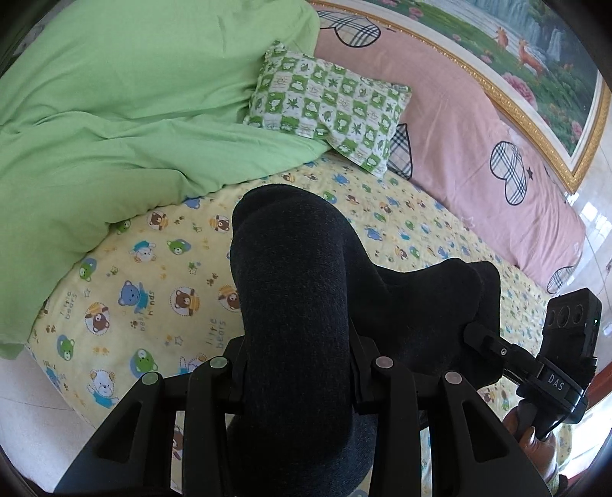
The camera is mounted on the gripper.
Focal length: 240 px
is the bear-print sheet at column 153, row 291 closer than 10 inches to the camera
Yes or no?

Yes

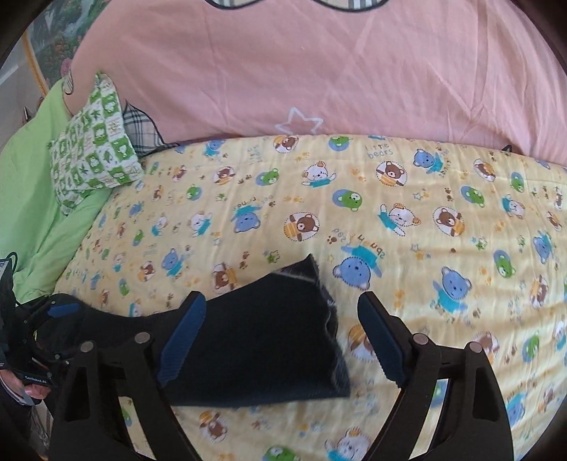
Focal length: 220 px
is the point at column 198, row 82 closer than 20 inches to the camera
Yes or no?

Yes

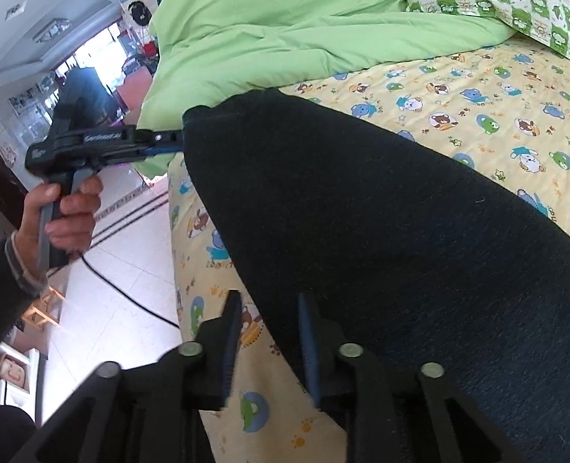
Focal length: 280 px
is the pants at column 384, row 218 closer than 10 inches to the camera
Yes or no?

Yes

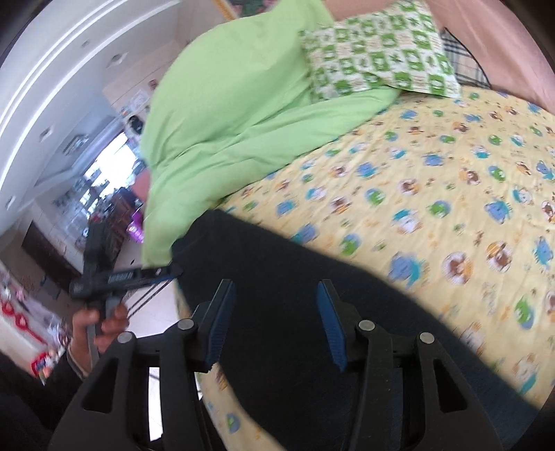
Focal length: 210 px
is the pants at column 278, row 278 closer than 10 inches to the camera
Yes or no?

Yes

